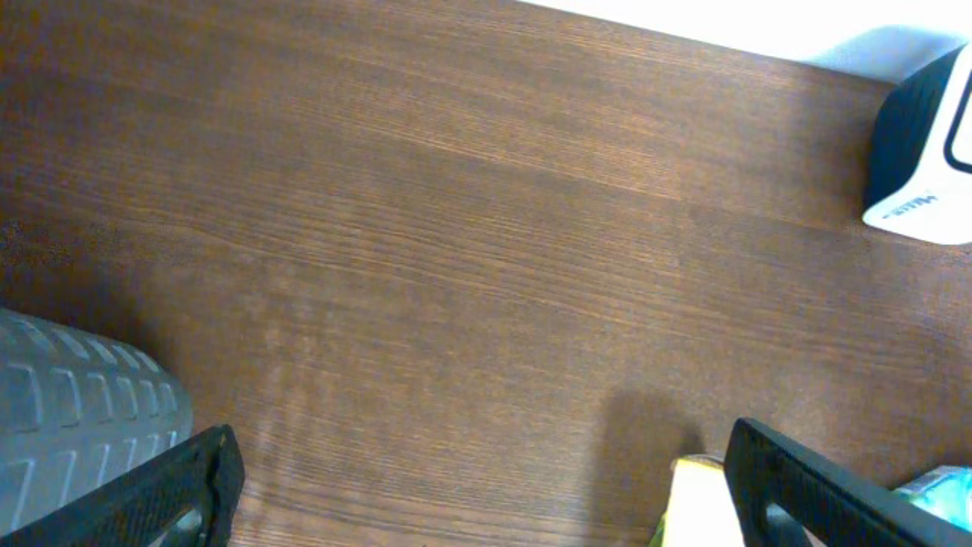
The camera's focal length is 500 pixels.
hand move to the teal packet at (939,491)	12 inches to the right / 8 inches down / 7 inches forward
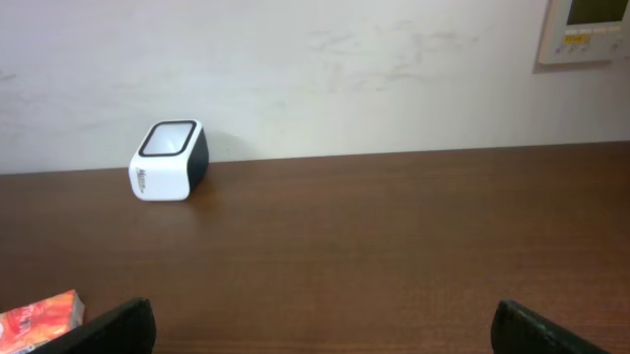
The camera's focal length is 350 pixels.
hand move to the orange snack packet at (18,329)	10 inches to the left / 6 inches down / 5 inches forward
